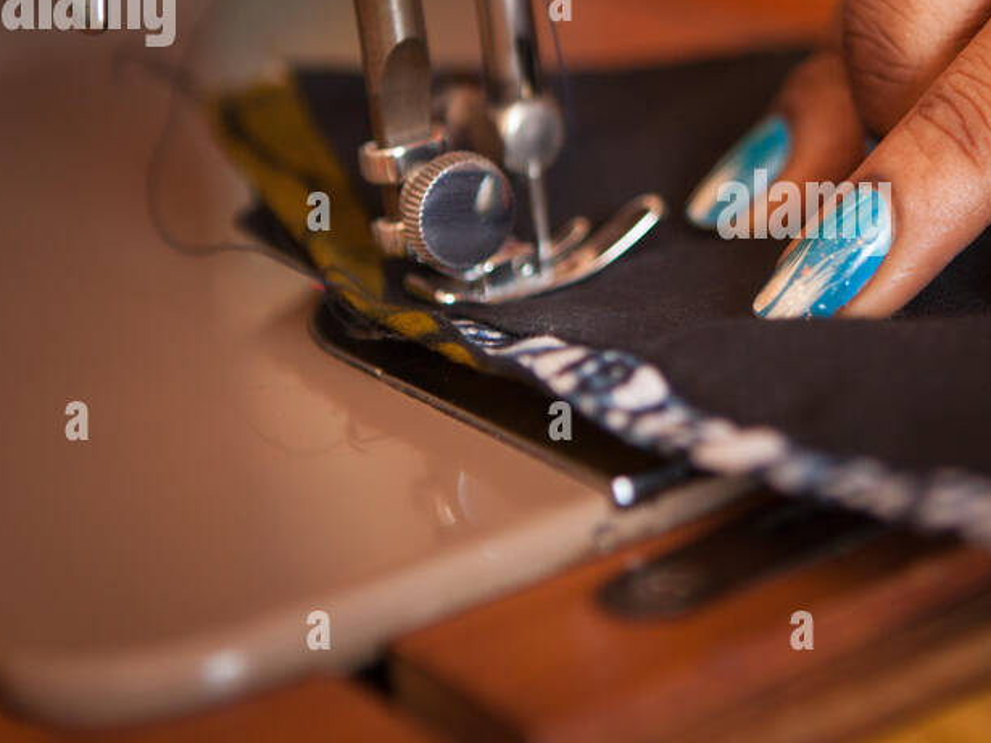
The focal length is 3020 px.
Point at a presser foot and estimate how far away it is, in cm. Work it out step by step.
Position in the image: (539, 266)
Edges: (421, 298), (664, 216)
Size in the image = sqrt((664 - 421)^2 + (298 - 216)^2) = 256 px
Actual size: about 2.8 cm
Depth = focal length * actual size / size in the image = 3020 * 2.8 / 256 = 33.0 cm
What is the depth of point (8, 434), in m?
0.305
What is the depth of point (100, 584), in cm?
27.6
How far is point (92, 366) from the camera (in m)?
0.318
